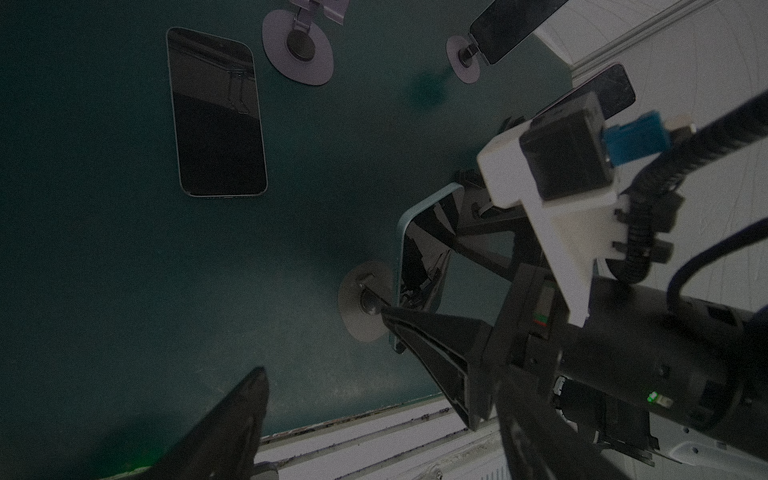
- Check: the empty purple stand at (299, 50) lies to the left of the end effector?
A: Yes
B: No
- A
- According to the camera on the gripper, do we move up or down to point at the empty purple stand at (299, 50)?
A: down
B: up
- B
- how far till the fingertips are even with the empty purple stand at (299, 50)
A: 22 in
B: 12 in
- B
